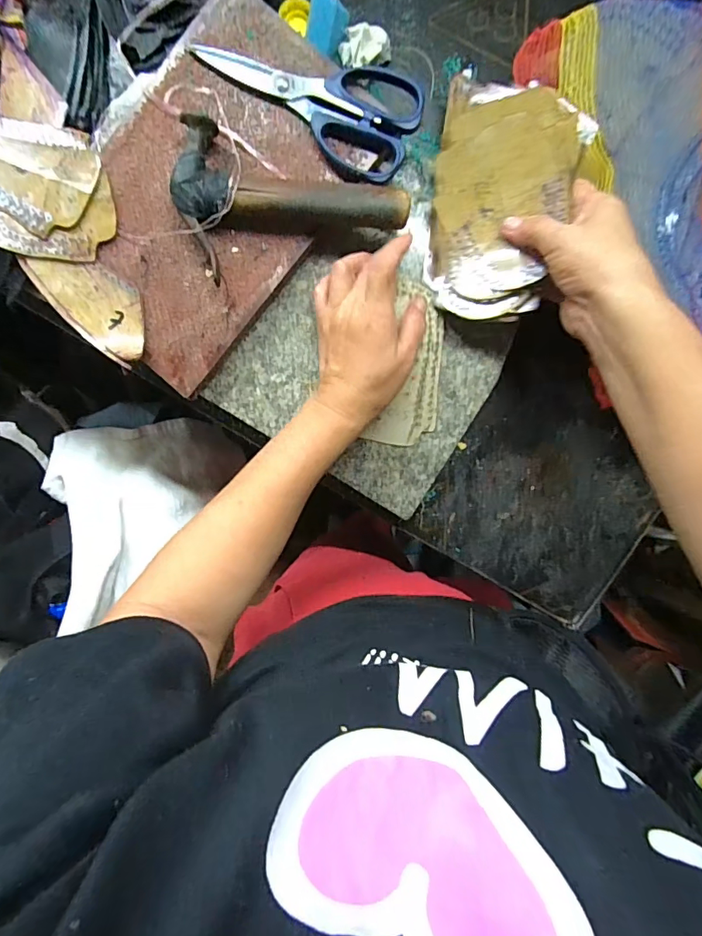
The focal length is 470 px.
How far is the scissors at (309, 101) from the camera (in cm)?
36.8
